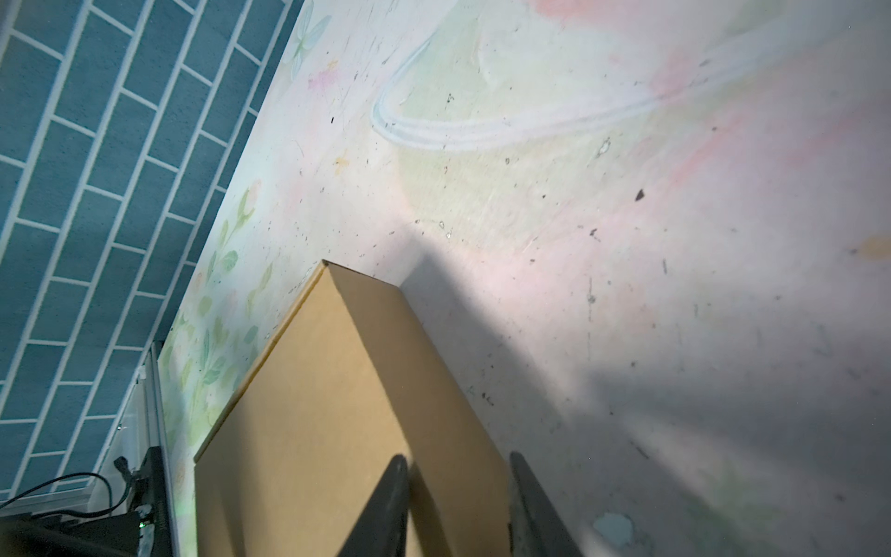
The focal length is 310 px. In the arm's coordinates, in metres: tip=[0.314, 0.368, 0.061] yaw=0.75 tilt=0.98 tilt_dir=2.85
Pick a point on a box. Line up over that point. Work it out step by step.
Box: pixel (348, 395)
Spot straight below the gripper: (517, 453)
Offset right in the image ~ -0.047 m
Offset up in the image ~ 0.022 m
Image right, in the arm's axes = (cos(yaw), sin(yaw)) = (cos(0.75), sin(0.75)) = (0.732, 0.682)
Image up, in the arm's axes = (-sin(yaw), cos(yaw)) = (-0.682, 0.732)
Move = offset right * image right + offset up * image up = -0.047 * (0.732, 0.682) + 0.022 * (-0.682, 0.732) = (-0.049, -0.016) m
Target = tip + move = (0.314, 0.368) + (-0.049, -0.016) = (0.265, 0.352) m
Length of the move = sqrt((-0.049)**2 + (-0.016)**2) = 0.052 m
Lined up already (within 0.02 m)? 0.052 >= 0.02, so no
